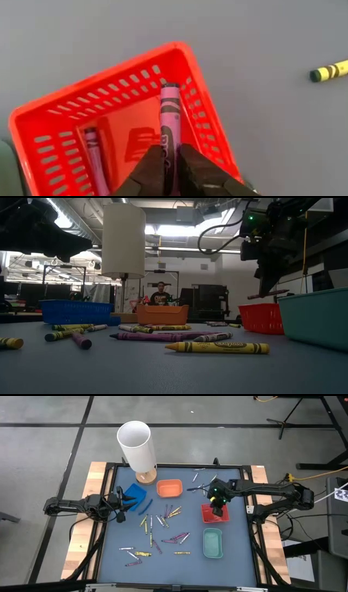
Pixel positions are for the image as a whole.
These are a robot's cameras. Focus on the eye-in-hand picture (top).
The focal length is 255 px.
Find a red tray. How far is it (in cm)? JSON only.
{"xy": [54, 135], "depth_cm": 17.4}
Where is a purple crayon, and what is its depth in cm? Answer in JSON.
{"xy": [169, 119], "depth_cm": 10.2}
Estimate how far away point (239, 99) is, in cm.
17.9
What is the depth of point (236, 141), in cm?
17.9
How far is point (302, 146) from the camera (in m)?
0.172
